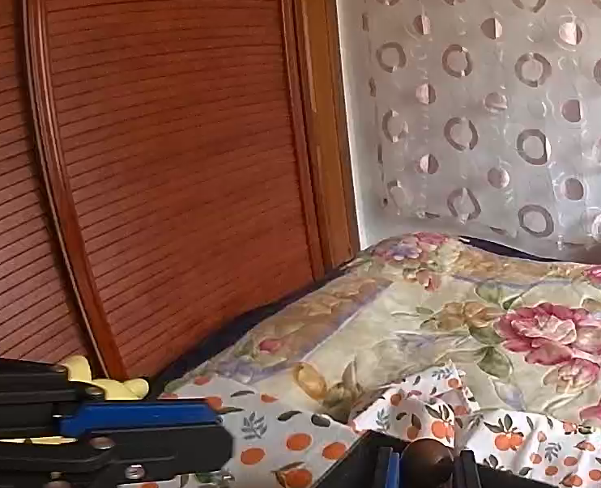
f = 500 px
The spot at pixel (485, 325) has a depth from the camera of 3 feet.
The spot at pixel (330, 274) has a depth from the camera of 5 feet.
In this image, the depth of the spot at pixel (279, 3) is roughly 4 feet.
From where the picture was taken, the spot at pixel (288, 95) is about 4 feet away.
The z-distance from the camera to the spot at pixel (425, 195) is 7 feet.
